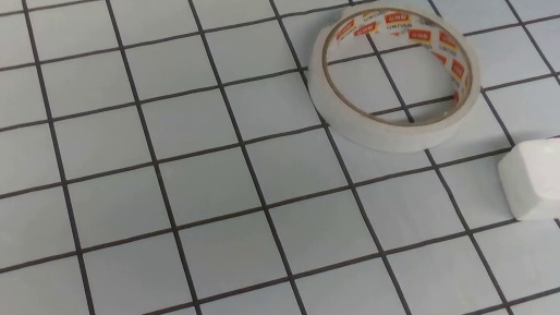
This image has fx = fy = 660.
**To keep the tape in view, which half of the photo should you cover, the left or right?**
Left.

**After spinning the image half a turn, is the tape on the right-hand side?**
No.

